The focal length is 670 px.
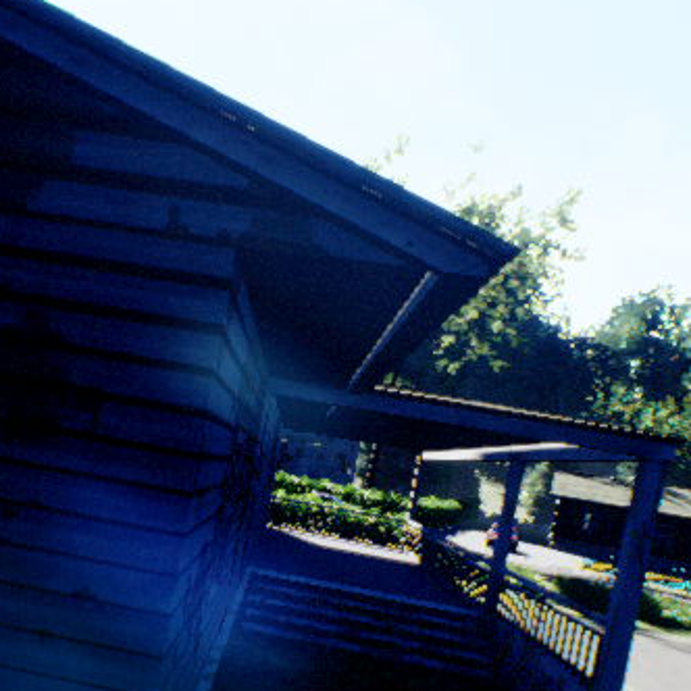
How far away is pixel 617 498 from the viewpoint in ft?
182

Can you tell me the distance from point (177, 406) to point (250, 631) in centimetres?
961

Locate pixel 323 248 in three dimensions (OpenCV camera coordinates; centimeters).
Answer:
(-14, -50, 382)

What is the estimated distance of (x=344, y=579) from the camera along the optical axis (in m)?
14.4

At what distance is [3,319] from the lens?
361cm

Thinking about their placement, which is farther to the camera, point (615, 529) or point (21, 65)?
point (615, 529)

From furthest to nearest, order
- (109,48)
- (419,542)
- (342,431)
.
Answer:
1. (419,542)
2. (342,431)
3. (109,48)

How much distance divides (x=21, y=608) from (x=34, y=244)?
2077 millimetres

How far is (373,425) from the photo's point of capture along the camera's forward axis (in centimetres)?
1514

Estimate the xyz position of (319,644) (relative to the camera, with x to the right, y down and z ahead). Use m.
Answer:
(-0.42, 5.27, 11.18)

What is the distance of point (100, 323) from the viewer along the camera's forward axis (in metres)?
3.65

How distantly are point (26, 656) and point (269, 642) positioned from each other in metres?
8.83

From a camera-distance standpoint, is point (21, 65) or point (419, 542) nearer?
point (21, 65)

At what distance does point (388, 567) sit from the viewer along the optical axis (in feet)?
58.9

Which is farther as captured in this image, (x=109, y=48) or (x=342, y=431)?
(x=342, y=431)

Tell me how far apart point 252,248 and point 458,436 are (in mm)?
10922

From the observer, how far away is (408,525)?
23155 mm

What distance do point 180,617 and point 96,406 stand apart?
1.42 metres

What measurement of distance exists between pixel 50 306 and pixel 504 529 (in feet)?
38.2

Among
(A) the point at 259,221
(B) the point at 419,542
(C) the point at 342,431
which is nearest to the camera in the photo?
(A) the point at 259,221

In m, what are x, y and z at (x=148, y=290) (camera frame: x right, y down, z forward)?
(-1.10, -0.30, 3.71)

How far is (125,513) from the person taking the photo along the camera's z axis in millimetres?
3481

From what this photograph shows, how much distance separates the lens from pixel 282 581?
13.0m
